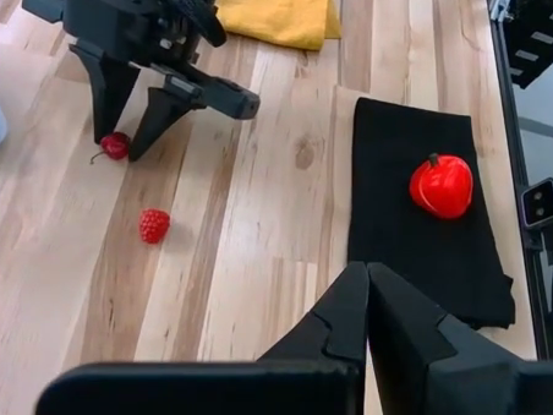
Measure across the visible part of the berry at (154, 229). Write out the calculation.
Actual size ~ 2.6 cm
Edge pixels: (154, 209), (154, 243)
Apparent size = 243 - 209 = 34 px
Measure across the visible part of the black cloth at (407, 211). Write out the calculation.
Actual size ~ 14.0 cm
Edge pixels: (352, 209), (488, 216)
Apparent size = sqrt((488 - 352)**2 + (216 - 209)**2) = 136 px
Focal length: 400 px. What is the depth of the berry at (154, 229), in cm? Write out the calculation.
Depth = focal length * actual size / apparent size = 400 * 2.6 / 34 = 30.6 cm
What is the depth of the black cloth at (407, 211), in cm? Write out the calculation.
Depth = focal length * actual size / apparent size = 400 * 14.0 / 136 = 41.2 cm
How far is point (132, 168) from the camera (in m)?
0.343
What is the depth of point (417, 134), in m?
0.433
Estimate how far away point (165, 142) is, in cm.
36.1
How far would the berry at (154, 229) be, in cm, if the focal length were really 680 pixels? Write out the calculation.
Depth = focal length * actual size / apparent size = 680 * 2.6 / 34 = 52.0 cm
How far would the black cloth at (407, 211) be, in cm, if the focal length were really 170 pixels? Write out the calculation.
Depth = focal length * actual size / apparent size = 170 * 14.0 / 136 = 17.5 cm
